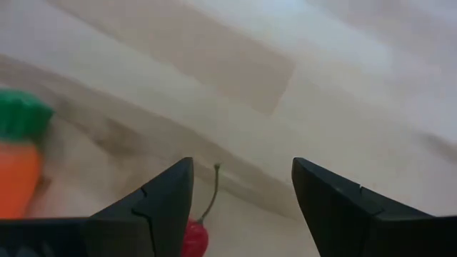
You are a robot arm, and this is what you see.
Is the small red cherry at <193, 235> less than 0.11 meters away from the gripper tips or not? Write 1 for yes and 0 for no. 1
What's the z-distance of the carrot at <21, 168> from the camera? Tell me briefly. That's 0.11 meters.
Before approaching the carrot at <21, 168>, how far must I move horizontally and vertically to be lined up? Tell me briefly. Adjust 0.11 meters left and 0.00 meters down.
